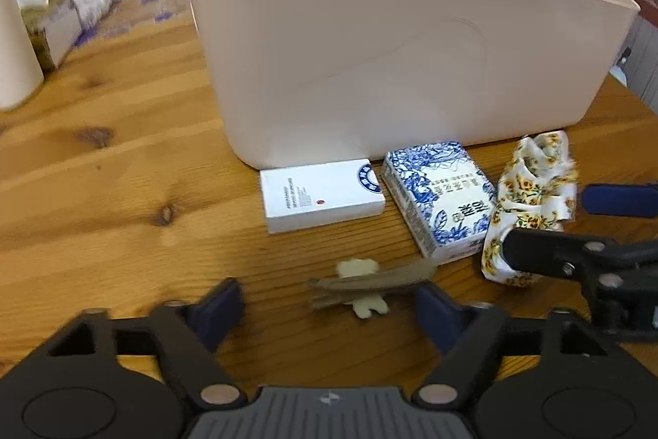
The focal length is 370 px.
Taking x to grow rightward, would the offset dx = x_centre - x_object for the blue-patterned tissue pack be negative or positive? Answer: negative
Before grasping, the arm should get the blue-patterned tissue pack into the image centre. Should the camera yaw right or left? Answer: right
